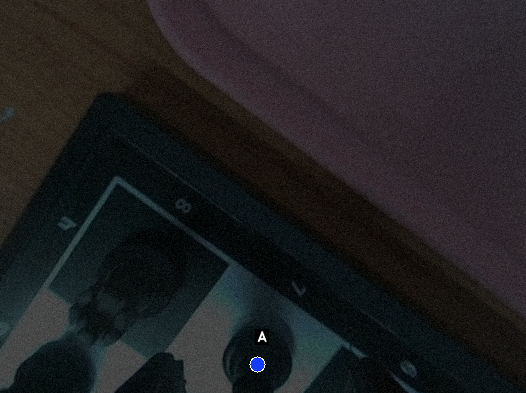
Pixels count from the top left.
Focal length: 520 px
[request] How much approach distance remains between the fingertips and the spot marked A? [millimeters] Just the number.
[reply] 13
